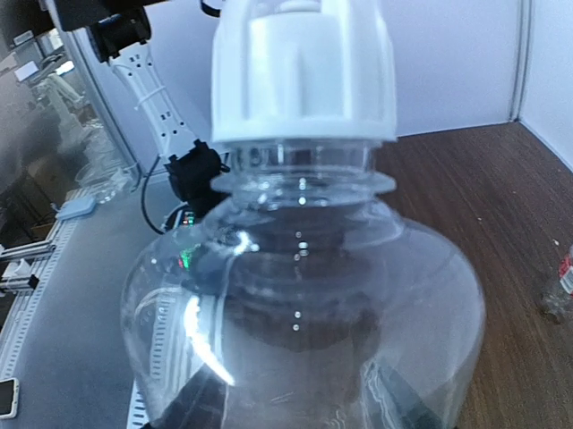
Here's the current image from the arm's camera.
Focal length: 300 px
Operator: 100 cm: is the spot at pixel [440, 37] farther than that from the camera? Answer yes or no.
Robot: no
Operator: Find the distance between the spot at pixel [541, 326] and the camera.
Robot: approximately 27.6 cm
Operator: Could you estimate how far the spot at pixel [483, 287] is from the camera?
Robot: approximately 34.2 cm
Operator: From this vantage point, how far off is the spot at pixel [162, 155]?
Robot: approximately 43.8 cm
